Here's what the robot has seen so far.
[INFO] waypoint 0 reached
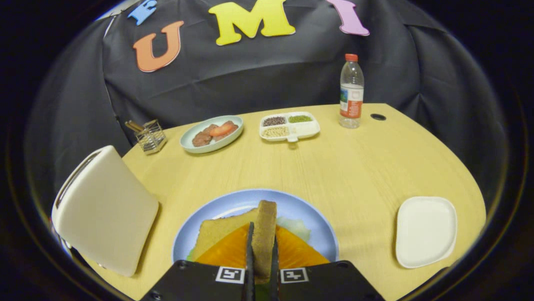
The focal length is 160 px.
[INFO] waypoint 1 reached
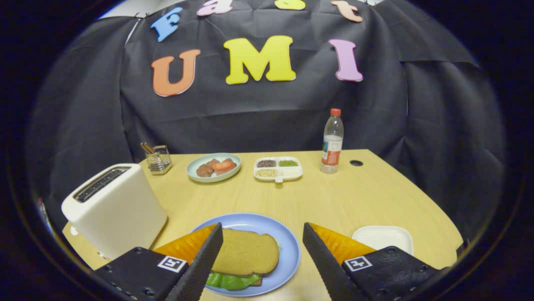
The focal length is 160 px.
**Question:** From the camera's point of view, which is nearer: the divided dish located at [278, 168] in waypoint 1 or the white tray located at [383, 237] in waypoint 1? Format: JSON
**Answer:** {"value": "white tray"}

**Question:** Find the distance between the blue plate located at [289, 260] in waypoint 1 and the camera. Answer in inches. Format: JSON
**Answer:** {"value_in": 7.5}

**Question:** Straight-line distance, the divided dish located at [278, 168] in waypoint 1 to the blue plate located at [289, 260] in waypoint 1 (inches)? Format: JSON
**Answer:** {"value_in": 14.1}

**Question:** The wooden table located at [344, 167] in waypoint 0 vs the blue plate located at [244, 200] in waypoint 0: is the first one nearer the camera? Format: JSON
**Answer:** {"value": false}

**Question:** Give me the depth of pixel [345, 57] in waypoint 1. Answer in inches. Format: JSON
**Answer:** {"value_in": 25.5}

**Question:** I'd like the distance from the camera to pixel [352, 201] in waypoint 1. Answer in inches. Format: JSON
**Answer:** {"value_in": 13.8}

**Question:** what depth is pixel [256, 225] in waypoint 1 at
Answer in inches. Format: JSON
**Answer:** {"value_in": 11.2}

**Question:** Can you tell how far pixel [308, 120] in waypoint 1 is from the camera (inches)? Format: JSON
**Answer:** {"value_in": 31.3}

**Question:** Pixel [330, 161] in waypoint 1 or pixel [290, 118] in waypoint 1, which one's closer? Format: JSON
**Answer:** {"value": "pixel [330, 161] in waypoint 1"}

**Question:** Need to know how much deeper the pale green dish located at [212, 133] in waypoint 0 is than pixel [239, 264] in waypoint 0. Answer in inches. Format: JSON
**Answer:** {"value_in": 15.2}

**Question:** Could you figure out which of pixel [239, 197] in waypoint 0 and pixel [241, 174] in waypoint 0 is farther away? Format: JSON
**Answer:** {"value": "pixel [241, 174] in waypoint 0"}

